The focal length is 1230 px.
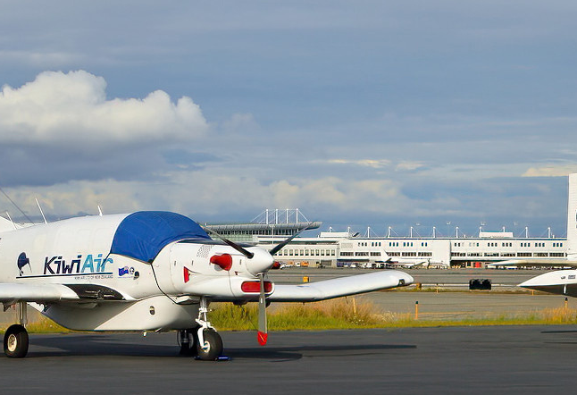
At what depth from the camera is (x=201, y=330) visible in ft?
85.3

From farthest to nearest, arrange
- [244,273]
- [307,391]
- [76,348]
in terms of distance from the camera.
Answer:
[76,348] → [244,273] → [307,391]

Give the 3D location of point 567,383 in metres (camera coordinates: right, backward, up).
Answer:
(4.55, -19.64, -3.03)

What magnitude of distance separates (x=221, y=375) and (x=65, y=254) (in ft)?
25.1

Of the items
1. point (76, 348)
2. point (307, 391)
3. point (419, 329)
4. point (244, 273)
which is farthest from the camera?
point (419, 329)

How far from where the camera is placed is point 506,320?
143 feet

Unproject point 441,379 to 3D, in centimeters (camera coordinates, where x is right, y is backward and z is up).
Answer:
(260, -2059, -309)

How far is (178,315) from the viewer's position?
2652 centimetres

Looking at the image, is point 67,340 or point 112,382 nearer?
point 112,382

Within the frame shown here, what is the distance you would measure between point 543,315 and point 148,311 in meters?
23.6

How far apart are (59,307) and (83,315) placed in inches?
26.1

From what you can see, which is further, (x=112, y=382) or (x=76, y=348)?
(x=76, y=348)

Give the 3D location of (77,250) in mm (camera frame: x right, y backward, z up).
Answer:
(-4695, -27716, -1201)

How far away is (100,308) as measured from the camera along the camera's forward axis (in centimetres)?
2736

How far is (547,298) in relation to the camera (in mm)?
76174

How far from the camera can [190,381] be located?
2058cm

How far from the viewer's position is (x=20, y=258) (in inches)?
1165

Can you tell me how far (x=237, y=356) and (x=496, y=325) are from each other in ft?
51.9

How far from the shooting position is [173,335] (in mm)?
37070

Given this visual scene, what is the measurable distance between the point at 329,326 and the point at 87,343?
1139 centimetres

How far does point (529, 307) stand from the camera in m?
58.2

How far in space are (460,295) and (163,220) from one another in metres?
46.6

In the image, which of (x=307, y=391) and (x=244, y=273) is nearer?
(x=307, y=391)
